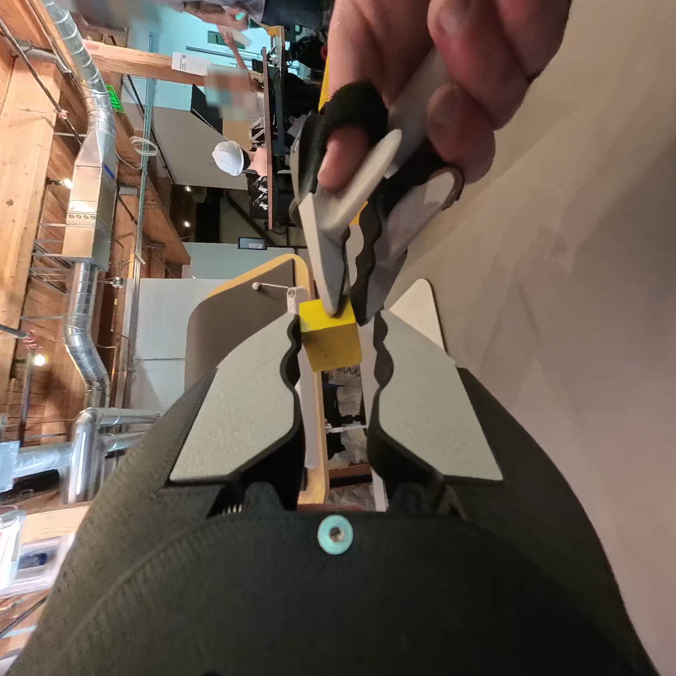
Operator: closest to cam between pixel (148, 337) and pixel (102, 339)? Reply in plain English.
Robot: The nearer one is pixel (102, 339).
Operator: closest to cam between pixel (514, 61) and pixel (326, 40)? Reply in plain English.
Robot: The nearer one is pixel (514, 61).
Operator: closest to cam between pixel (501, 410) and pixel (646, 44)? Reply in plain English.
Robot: The nearer one is pixel (501, 410).
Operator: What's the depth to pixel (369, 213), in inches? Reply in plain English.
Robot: The camera is 6.8in from pixel (369, 213).
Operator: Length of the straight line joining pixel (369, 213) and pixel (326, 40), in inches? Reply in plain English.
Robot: My estimate is 151.3in.
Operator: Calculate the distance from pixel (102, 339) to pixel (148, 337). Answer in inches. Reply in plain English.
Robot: I'd say 24.9in.
